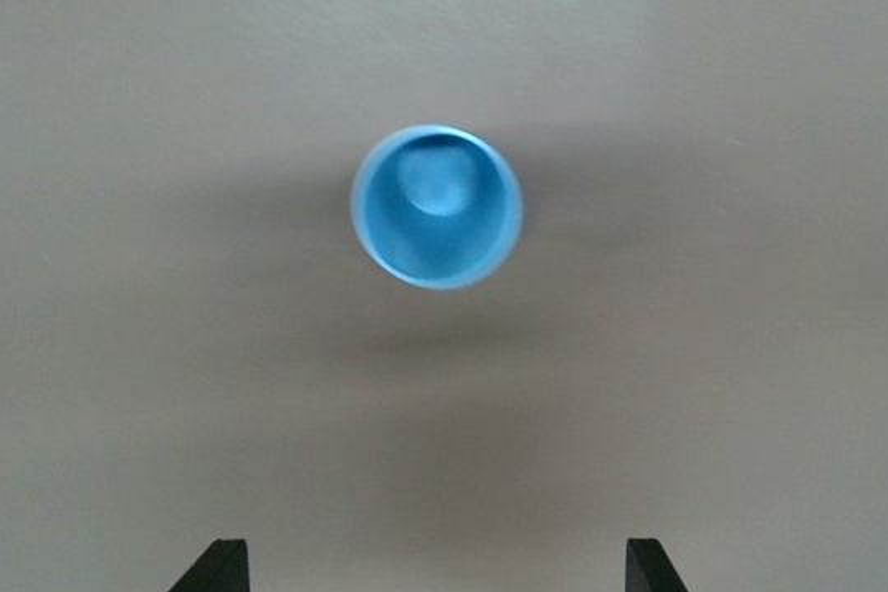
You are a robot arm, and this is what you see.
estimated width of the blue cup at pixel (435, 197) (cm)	9
